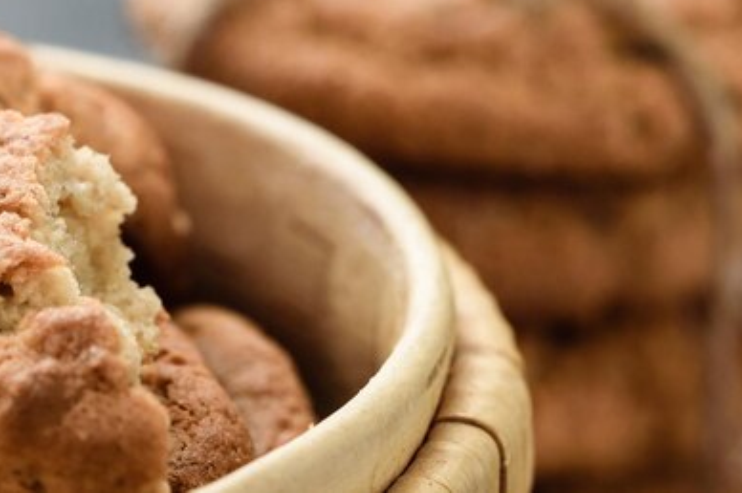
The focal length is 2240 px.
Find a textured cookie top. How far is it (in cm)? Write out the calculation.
Location: (251, 373)
Endpoints: (199, 304), (299, 434)
Apparent span = sqrt((299 - 199)^2 + (434 - 304)^2) = 164 px
Actual span: about 1.9 cm
Depth = focal length * actual span / apparent span = 2240 * 1.9 / 164 = 26.0 cm
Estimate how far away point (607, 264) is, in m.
0.34
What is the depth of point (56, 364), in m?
0.21
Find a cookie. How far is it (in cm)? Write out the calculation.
Location: (578, 241)
Endpoints: (429, 218), (712, 257)
Apparent span = sqrt((712 - 429)^2 + (257 - 218)^2) = 286 px
Actual span: about 4.3 cm
Depth = focal length * actual span / apparent span = 2240 * 4.3 / 286 = 33.7 cm
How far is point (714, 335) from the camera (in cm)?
35.1
